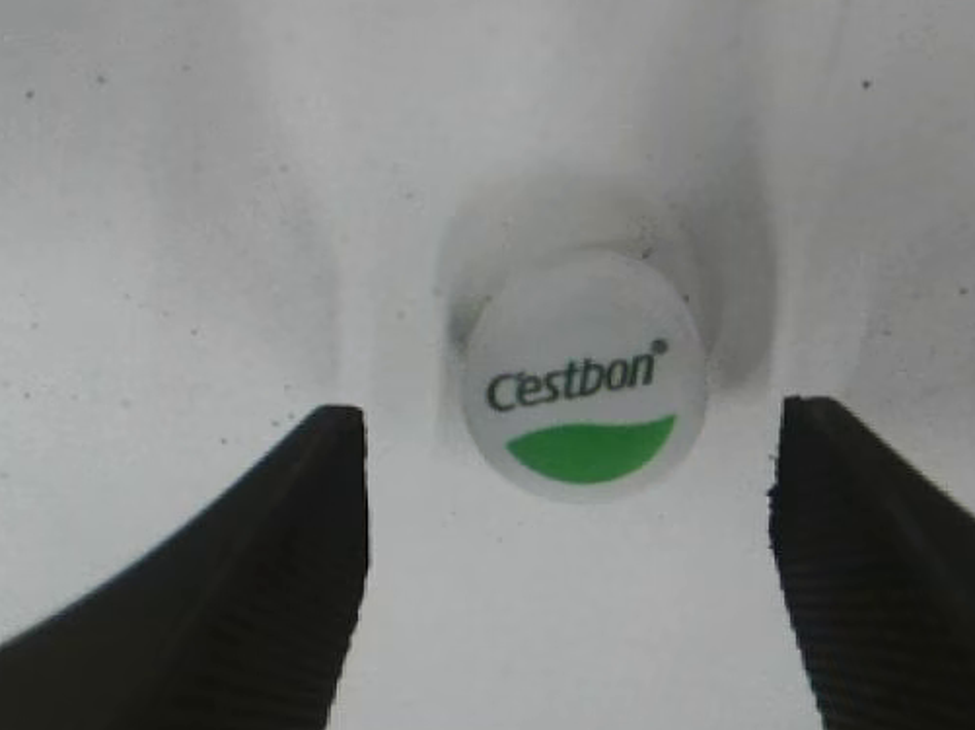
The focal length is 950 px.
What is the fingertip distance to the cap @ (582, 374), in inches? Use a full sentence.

The gap from the gripper tips to the cap @ (582, 374) is around 0.6 inches.

